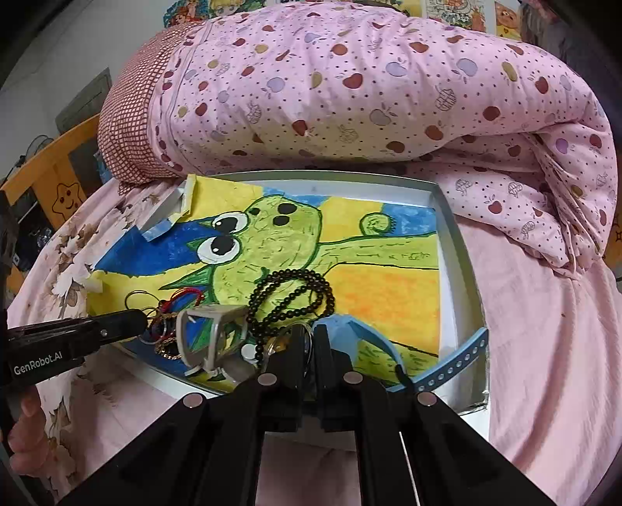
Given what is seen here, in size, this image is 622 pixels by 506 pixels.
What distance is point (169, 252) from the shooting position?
25.5 cm

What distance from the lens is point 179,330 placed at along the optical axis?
124mm

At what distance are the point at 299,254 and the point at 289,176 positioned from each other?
0.114m

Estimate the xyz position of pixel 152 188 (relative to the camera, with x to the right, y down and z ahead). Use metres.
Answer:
(-0.312, -0.166, 0.388)

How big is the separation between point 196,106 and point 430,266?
1.098 feet

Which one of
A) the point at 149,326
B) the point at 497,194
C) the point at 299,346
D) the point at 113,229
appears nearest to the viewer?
the point at 299,346

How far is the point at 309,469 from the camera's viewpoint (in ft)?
0.380

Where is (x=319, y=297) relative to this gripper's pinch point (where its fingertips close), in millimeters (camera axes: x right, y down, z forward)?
(9, -15, 67)

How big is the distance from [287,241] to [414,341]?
15.6 cm

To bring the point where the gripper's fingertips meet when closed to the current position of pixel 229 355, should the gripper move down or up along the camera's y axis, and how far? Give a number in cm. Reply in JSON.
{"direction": "down", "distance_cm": 2.1}

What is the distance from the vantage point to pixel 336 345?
0.137 meters

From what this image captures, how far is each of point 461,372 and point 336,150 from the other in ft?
0.809

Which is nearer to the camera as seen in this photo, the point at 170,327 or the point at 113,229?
the point at 170,327

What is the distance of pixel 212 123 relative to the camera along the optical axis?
235 mm

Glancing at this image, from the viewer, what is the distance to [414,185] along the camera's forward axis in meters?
0.253

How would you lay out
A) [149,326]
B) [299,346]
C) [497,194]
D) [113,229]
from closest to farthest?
[299,346] < [149,326] < [497,194] < [113,229]

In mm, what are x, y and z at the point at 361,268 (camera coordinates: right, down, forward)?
(50, -2, 216)

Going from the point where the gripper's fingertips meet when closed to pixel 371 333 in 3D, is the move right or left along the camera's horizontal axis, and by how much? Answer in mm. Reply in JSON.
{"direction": "right", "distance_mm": 36}

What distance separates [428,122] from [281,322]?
22.3 centimetres

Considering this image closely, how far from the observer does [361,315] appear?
0.186 metres

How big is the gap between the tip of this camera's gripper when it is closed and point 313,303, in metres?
0.065

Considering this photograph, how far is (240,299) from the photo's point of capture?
20.6 cm

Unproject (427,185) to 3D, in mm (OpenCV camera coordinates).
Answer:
(144, -102, 247)

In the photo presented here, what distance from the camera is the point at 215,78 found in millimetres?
214

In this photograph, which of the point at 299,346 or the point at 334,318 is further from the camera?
the point at 334,318

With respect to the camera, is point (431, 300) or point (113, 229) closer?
point (431, 300)

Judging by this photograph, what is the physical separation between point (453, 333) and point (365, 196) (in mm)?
184
